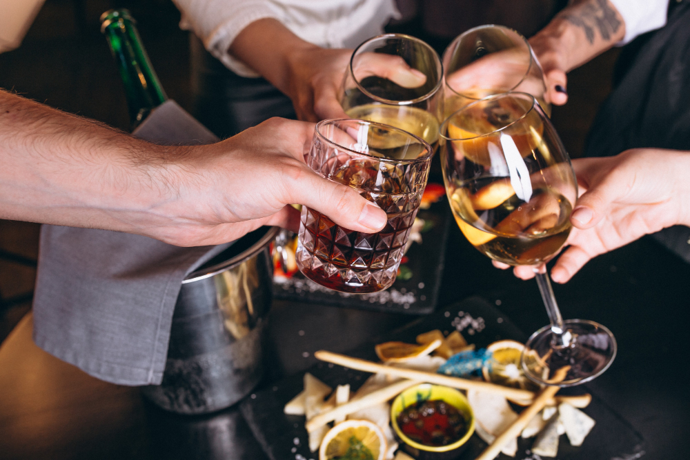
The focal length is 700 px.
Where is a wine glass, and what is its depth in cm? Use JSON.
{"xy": [522, 218], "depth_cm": 47.7}
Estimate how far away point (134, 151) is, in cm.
45.7
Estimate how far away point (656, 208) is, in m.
0.63
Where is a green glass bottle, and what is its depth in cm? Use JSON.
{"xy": [132, 64], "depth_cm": 70.0}
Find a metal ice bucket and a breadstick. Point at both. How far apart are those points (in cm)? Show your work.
Metal ice bucket: pixel (218, 330), depth: about 52.0 cm
Breadstick: pixel (424, 375), depth: about 54.9 cm
Offset in the image plane: about 16.1 cm
Depth offset = 54.9 - 52.0 = 2.9 cm
Straight-line distance = sqrt(offset in the image plane^2 + depth offset^2) = sqrt(16.1^2 + 2.9^2) = 16.4 cm
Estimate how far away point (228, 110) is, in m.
0.85
